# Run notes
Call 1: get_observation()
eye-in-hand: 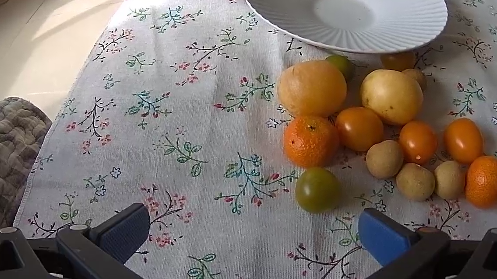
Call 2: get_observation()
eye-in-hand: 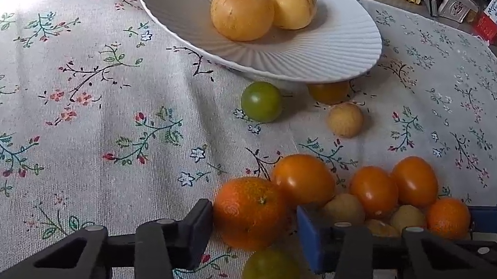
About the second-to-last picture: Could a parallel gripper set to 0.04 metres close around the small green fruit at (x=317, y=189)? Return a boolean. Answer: true
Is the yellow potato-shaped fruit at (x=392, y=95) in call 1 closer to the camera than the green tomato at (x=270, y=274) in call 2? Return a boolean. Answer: false
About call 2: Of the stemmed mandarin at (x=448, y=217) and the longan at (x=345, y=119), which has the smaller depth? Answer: stemmed mandarin
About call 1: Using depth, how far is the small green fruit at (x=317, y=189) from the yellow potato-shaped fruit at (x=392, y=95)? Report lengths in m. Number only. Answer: 0.086
